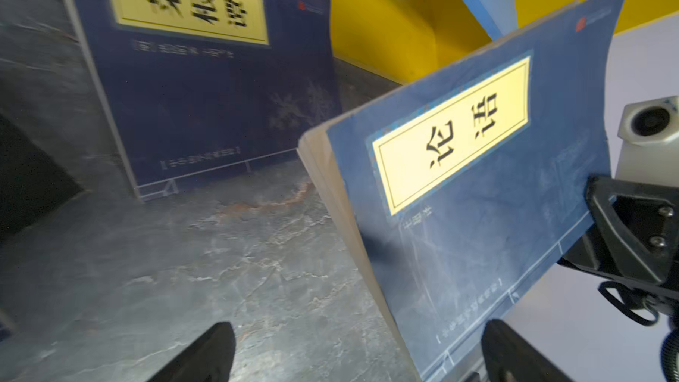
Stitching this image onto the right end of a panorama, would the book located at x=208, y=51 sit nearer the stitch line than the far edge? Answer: yes
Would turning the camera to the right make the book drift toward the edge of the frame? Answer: yes
